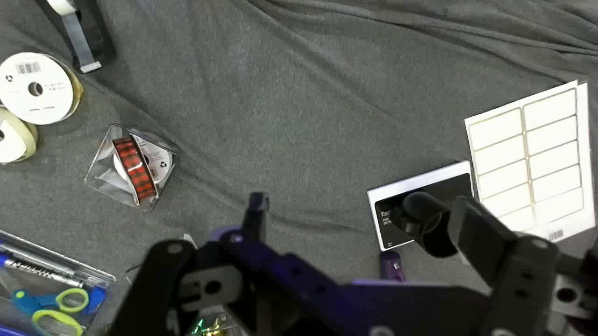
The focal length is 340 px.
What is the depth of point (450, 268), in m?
0.687
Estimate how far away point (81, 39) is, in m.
0.435
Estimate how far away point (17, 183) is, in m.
0.535
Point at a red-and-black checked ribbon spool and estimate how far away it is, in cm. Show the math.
Location: (125, 145)
Opposite edges: (122, 137), (148, 197)
Apparent span = √((148 - 122)² + (197 - 137)²) = 65 px
Real span ≈ 8.4 cm
Depth = focal length · real span / apparent span = 340 · 8.4 / 65 = 43.9 cm
